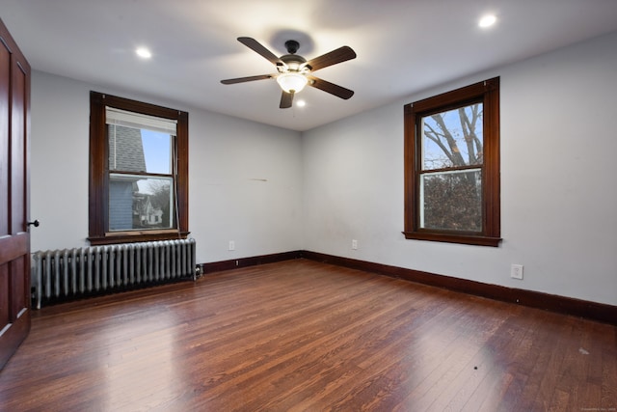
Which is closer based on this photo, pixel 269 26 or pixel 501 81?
pixel 269 26

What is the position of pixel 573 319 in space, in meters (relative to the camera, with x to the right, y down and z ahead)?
(2.35, 1.01, 2.41)

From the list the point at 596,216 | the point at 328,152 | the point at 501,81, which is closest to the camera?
the point at 596,216

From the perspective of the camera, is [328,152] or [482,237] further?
[328,152]

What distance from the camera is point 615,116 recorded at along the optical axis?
7.61ft

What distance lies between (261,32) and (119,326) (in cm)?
277

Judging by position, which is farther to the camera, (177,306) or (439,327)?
(177,306)

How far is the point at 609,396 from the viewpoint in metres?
1.46

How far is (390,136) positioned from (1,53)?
3844 millimetres

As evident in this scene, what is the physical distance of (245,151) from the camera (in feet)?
15.1

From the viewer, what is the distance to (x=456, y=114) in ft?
11.1

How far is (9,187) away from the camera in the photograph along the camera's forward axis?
1.80m

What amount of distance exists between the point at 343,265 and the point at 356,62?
3060 millimetres

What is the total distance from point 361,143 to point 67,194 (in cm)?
391

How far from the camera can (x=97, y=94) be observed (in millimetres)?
3303

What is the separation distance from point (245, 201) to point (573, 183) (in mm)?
4085

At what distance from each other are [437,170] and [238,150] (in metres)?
3.03

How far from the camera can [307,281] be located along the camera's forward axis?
3689 millimetres

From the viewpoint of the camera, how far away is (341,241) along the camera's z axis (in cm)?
464

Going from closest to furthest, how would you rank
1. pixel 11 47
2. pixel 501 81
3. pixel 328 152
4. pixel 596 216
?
pixel 11 47, pixel 596 216, pixel 501 81, pixel 328 152

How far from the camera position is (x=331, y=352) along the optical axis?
189 centimetres

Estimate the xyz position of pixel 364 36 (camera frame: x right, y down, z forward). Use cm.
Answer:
(49, -148, 237)

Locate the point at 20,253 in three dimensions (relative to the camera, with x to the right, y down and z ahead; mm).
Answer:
(-2087, 343, 1971)
